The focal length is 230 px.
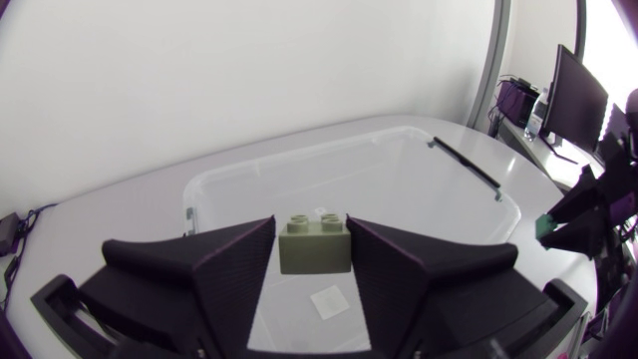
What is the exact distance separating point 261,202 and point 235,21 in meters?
0.384

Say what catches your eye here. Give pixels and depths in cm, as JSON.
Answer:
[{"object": "olive-grey duplo brick", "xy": [314, 242], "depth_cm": 9.5}]

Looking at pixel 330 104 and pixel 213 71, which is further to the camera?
pixel 330 104

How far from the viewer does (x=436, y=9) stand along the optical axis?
601mm

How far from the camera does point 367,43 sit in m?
0.566

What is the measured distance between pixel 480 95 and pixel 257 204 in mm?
898

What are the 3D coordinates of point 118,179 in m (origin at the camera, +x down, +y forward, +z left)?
(0.043, 0.412, 0.476)

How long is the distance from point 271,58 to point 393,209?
1.323 feet

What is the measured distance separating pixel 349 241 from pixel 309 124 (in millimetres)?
552

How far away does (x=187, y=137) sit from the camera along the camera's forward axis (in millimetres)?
470

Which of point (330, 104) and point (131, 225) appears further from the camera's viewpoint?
point (330, 104)

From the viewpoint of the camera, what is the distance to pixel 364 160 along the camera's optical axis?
0.259 meters

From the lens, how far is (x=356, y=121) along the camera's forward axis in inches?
27.06

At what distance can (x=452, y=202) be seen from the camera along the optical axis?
0.237 metres

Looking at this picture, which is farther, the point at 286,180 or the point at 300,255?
the point at 286,180

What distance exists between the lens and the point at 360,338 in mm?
212

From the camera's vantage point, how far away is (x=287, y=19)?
0.432m

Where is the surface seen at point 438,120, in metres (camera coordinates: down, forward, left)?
(-0.162, 0.754, -0.490)
